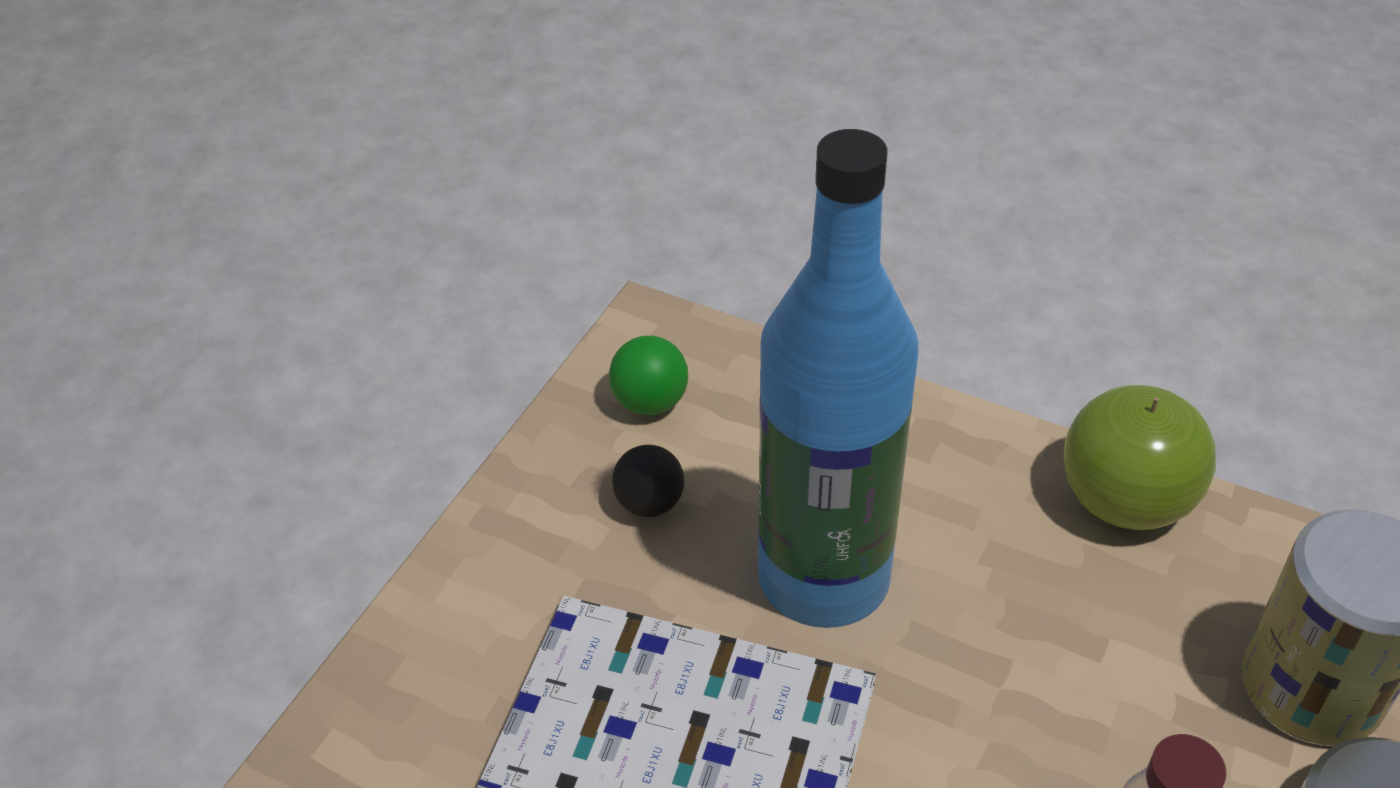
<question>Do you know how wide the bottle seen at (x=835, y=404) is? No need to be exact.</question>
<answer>73mm</answer>
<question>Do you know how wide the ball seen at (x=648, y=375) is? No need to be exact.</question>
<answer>48mm</answer>
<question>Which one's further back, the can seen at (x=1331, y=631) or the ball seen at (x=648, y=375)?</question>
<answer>the ball</answer>
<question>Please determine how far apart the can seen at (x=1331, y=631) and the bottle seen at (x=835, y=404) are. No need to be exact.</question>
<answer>260mm</answer>
